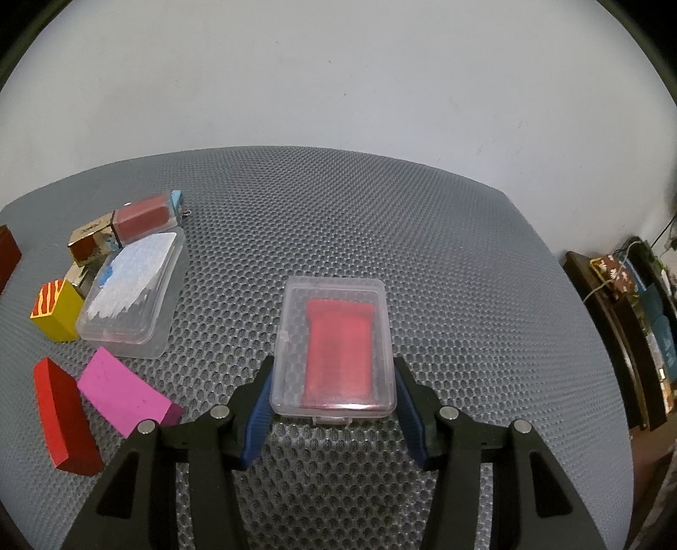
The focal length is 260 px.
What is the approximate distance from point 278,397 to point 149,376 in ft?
0.428

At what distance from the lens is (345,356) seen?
0.111m

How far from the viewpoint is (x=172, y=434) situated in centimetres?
6.2

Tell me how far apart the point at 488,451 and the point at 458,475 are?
1.9 centimetres

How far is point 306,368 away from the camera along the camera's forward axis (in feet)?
0.350

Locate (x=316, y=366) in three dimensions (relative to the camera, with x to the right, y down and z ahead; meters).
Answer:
(-0.008, 0.035, 0.108)

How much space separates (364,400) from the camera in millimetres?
98

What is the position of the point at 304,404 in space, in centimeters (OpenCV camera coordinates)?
(-1.3, 4.8, 9.6)

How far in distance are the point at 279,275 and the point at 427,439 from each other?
0.619 feet

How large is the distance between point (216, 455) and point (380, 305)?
10.0 cm

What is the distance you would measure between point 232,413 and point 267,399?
0.020 metres

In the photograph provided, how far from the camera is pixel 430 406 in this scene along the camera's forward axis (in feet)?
0.270

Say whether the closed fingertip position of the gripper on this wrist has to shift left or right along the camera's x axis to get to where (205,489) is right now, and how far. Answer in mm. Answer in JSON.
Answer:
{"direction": "left", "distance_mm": 33}

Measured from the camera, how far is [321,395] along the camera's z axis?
99 millimetres

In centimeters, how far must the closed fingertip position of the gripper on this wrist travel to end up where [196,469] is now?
9.0

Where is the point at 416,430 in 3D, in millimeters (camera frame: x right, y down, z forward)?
(27, 50, 75)

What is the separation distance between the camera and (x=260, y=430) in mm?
82

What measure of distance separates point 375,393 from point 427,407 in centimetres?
2.5

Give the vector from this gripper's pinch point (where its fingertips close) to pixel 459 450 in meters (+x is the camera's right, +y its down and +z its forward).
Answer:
(0.035, 0.012, -0.072)

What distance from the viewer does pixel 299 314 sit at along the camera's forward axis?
12.4 cm

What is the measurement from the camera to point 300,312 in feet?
0.409
